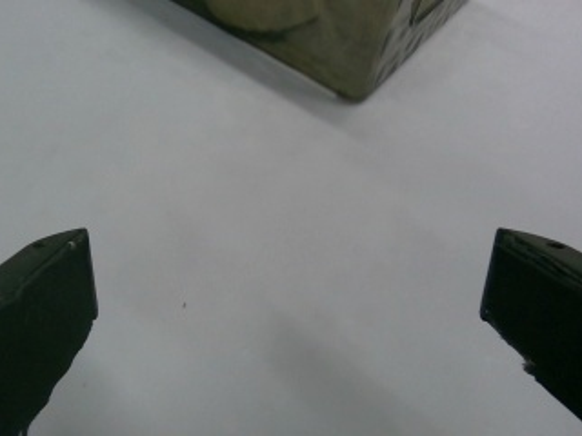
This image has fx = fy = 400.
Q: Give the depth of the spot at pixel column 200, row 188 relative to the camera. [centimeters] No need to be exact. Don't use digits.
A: nineteen centimetres
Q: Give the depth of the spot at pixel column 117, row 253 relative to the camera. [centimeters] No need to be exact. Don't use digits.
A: seventeen centimetres
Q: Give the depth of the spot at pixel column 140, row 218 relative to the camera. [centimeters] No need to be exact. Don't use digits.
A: eighteen centimetres
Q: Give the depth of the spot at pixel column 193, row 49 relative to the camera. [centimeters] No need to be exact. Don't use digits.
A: twenty-four centimetres
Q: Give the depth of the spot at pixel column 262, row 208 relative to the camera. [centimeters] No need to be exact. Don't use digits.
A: nineteen centimetres
